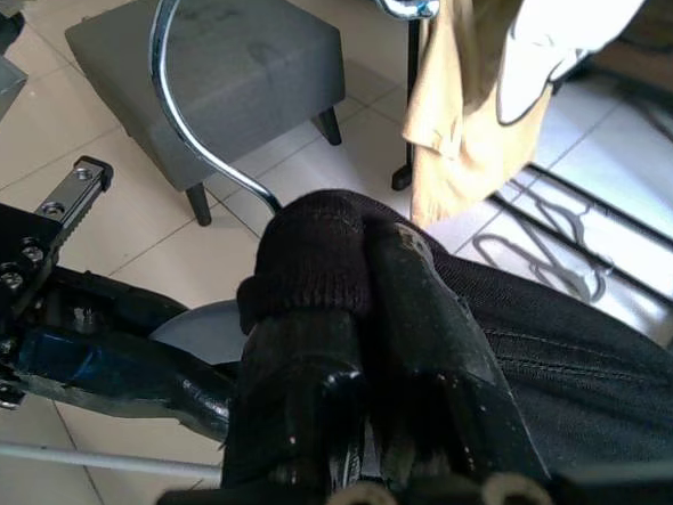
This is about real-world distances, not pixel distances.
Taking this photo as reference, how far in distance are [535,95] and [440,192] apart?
21.6cm

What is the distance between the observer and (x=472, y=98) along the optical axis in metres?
0.678

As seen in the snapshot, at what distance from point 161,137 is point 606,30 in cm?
76.4

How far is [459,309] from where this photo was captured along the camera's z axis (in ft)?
0.224

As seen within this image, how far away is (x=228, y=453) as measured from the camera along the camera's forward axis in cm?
7.4

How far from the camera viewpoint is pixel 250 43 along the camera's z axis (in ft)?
3.016

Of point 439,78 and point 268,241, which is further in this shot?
point 439,78

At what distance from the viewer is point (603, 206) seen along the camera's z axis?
0.993 m

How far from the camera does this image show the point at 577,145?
43.79 inches

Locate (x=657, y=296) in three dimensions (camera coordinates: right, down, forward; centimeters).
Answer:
(62.1, 8.6, 87.4)

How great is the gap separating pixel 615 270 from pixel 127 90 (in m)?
1.043

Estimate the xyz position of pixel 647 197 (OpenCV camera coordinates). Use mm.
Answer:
(691, -122, 1003)

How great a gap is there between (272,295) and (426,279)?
2.3 cm

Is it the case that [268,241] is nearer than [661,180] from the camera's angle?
Yes

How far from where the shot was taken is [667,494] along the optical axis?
0.177 feet

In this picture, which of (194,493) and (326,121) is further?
(326,121)

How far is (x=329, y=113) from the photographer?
1.150m
